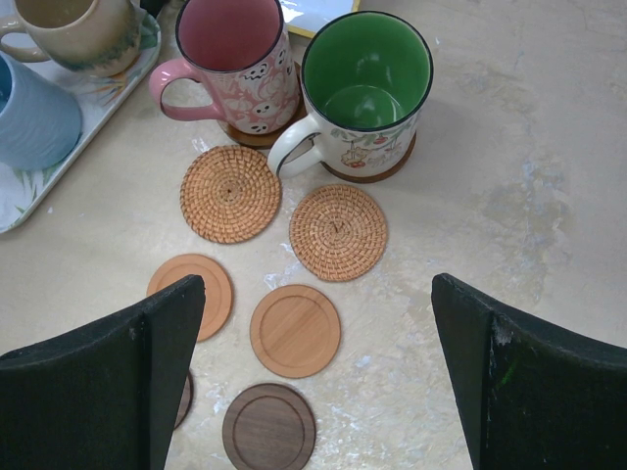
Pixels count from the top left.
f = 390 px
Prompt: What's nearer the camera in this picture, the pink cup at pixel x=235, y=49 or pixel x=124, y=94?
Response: the pink cup at pixel x=235, y=49

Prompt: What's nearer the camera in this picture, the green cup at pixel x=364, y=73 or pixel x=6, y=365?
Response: pixel x=6, y=365

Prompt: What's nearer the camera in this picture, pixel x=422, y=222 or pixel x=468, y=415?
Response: pixel x=468, y=415

